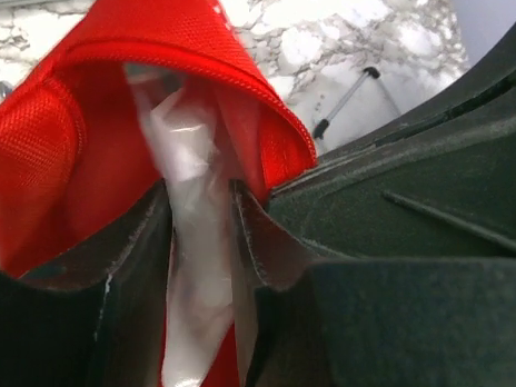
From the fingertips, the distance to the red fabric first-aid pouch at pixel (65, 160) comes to 0.046 m.
